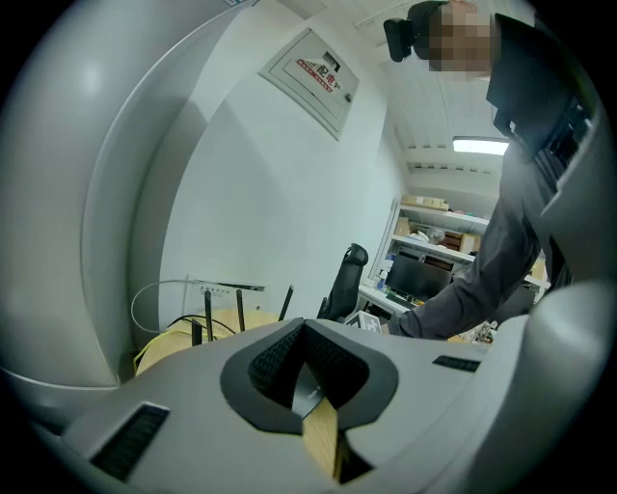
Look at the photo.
From this vantage point, how far off is the antennas at (207,314)? 195 mm.
Distance from camera: which is greater, the office chair or the surface at (296,280)? The office chair.
Range to the surface at (410,277)? 1352 mm.
